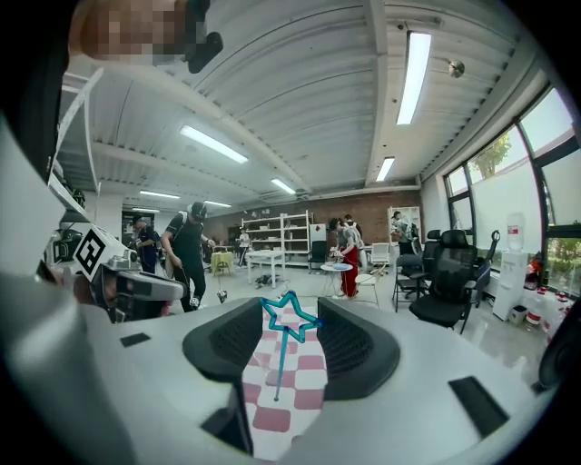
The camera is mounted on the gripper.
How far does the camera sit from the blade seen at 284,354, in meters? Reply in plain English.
I can't tell, because I don't see any blade.
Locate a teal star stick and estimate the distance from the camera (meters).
291,318, 0.63 m
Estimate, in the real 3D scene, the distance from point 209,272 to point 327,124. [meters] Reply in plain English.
5.24 m
